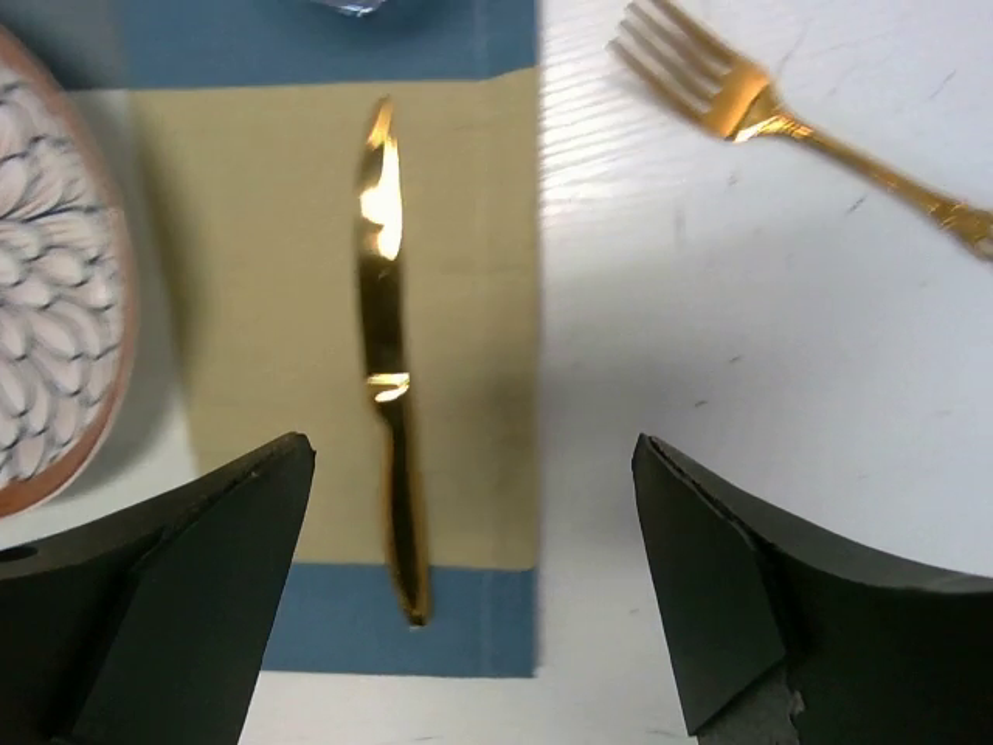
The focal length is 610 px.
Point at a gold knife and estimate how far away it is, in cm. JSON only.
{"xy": [380, 200], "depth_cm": 23.2}
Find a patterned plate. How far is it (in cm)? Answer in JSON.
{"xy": [67, 278], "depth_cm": 24.0}
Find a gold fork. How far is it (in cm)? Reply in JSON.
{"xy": [716, 86], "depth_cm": 21.4}
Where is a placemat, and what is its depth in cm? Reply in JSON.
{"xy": [253, 93], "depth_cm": 22.5}
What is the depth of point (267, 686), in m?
0.292
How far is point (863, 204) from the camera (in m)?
0.221
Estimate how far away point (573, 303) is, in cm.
23.7
